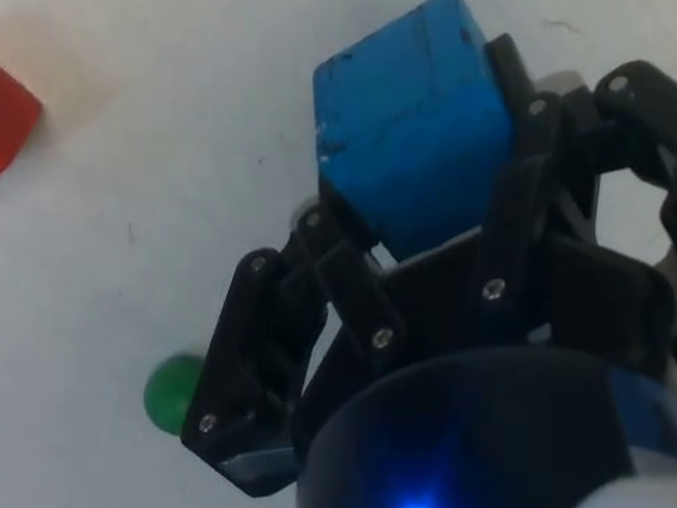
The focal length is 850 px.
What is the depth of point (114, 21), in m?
0.36
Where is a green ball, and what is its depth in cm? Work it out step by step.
Location: (172, 384)
Endpoints: (157, 426), (181, 355)
Span in the image = √((181 − 157)² + (426 − 355)²) = 75 px
Real span ≈ 4.1 cm
Depth = focal length × real span ÷ span in the image = 850 × 4.1 ÷ 75 = 46.5 cm
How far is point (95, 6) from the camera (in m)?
0.36
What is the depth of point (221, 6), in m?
0.36
